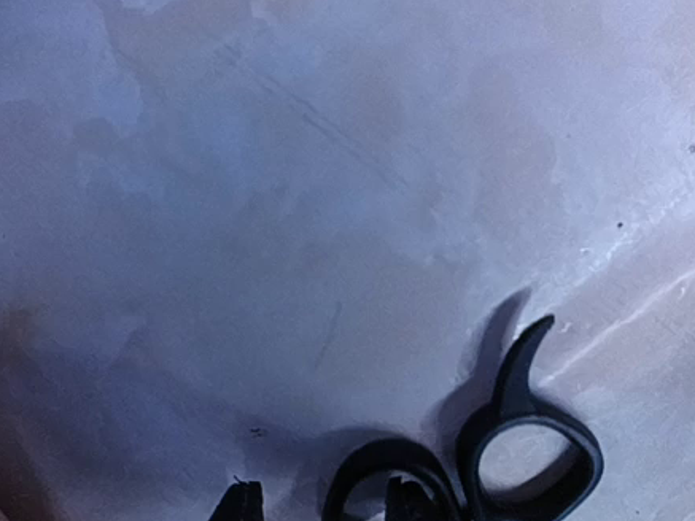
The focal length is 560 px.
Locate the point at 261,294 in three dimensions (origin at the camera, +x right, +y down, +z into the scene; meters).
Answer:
(-0.014, 0.005, 0.089)

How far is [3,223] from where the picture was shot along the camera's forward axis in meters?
0.085

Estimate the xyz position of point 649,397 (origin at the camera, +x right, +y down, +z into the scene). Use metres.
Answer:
(0.059, 0.027, 0.096)

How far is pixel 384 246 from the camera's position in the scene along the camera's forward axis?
0.086 m

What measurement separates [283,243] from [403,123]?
2.6 centimetres

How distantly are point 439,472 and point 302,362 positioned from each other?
33mm

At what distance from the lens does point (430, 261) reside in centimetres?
8.7

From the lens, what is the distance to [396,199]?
0.084 m

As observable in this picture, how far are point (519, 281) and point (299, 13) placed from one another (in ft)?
0.176

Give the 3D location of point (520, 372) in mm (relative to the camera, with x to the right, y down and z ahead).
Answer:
(30, 19, 93)

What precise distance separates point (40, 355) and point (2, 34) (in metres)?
0.058

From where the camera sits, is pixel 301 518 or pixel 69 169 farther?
pixel 301 518

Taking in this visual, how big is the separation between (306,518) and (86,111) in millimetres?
86

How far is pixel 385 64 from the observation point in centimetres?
7.7

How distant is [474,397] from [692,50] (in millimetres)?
70

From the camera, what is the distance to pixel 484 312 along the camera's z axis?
0.295ft

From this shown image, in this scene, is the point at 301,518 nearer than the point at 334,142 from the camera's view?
No

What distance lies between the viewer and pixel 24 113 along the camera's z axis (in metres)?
0.079

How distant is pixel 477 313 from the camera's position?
0.090 meters

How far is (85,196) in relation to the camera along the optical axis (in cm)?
8.3
